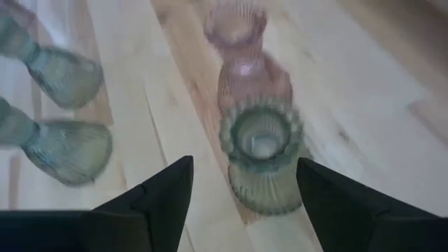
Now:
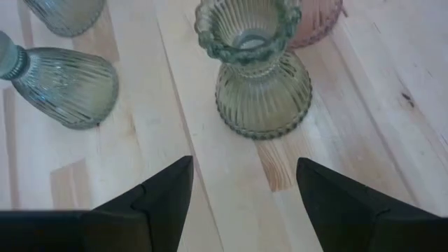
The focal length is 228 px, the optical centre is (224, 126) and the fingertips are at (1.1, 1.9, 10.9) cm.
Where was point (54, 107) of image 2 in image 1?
[56, 167]
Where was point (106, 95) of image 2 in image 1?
[101, 154]
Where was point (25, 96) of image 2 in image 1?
[32, 160]
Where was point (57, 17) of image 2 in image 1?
[63, 94]
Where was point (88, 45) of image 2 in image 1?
[87, 114]
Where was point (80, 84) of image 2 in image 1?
[79, 147]
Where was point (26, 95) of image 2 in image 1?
[34, 158]
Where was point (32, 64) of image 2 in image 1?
[42, 134]
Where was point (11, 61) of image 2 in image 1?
[27, 132]
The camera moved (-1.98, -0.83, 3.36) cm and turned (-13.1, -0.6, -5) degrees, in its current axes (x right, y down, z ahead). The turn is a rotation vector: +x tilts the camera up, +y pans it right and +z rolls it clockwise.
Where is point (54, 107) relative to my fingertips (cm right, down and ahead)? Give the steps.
In image 1: (56, 167)
Lens distortion: small
Without the rotation = (56, 167) rotated by (13.1, 0.6, 5) degrees = (60, 100)
Shift in y = 100 - 107 = -7 px, too small to triangulate
Depth ≈ 17.7 cm
Right of the camera ≈ -13.4 cm
Down from the camera ≈ -1.5 cm
From the fingertips = (right, down, depth) - fingertips = (-13.4, -1.5, 17.7) - (1.1, 1.9, 10.9) = (-14.5, -3.4, 6.8) cm
Would closing now pinch that exact spot? no
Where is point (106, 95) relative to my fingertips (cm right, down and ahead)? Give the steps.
In image 1: (101, 154)
Lens distortion: small
Without the rotation = (101, 154) rotated by (13.1, 0.6, 5) degrees = (104, 91)
Shift in y = 91 - 95 = -4 px, too small to triangulate
Depth ≈ 19.1 cm
Right of the camera = (x - centre x) · depth / focal length = (106 - 224) · 19.1 / 228 = -9.9 cm
Down from the camera = (y - centre y) · depth / focal length = (95 - 126) · 19.1 / 228 = -2.6 cm
From the fingertips = (right, down, depth) - fingertips = (-9.9, -2.6, 19.1) - (1.1, 1.9, 10.9) = (-11.0, -4.5, 8.2) cm
Would closing now pinch that exact spot? no
